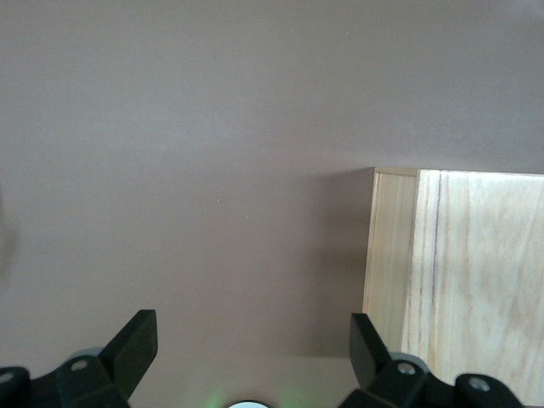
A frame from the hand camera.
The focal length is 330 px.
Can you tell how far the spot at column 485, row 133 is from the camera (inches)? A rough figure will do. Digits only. 25
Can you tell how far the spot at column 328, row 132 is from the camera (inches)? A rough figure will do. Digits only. 25
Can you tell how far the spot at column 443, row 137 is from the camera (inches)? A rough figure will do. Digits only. 25
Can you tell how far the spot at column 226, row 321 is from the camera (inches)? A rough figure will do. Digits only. 27
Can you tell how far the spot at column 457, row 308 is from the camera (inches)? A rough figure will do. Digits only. 18
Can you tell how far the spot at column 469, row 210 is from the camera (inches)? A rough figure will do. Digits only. 18
